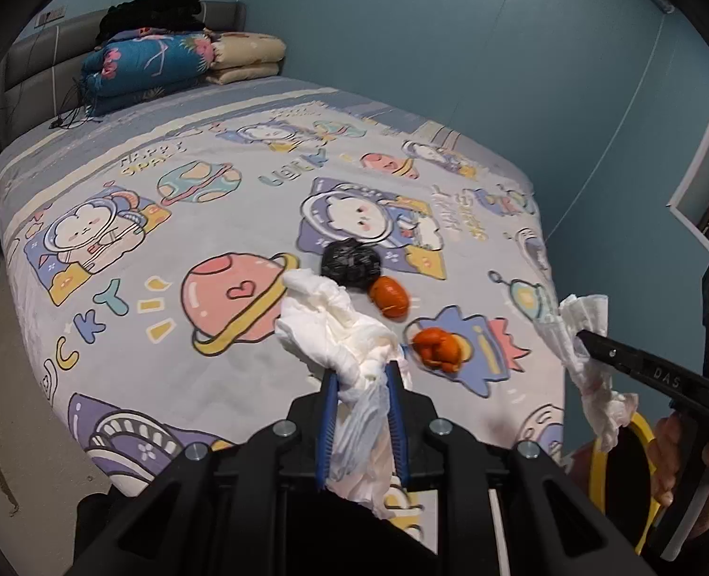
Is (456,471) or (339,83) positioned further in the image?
(339,83)

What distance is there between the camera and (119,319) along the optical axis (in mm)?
256

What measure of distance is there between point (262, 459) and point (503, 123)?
5.809 feet

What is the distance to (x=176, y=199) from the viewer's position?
43.4 cm

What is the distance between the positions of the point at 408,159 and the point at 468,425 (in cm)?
74.1

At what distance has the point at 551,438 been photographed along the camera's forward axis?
294 mm

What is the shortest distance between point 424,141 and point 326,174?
24.53 inches

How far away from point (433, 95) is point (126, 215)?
1621mm

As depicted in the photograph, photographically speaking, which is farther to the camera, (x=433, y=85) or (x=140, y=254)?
(x=433, y=85)

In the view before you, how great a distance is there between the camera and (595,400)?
0.161 meters

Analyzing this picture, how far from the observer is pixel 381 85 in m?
1.436

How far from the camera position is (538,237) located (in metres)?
0.716

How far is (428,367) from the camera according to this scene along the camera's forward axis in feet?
1.100

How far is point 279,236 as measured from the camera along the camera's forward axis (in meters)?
0.432

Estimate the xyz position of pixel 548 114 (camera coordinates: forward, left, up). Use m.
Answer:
(1.106, -1.048, 0.965)

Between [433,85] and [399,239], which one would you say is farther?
[433,85]

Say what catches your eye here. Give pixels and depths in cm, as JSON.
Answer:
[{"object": "bed", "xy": [138, 358], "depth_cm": 23.6}, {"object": "crumpled white plastic bag", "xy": [331, 325], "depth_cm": 14.3}]

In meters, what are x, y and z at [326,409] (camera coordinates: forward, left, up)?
(0.090, 0.010, -0.040)
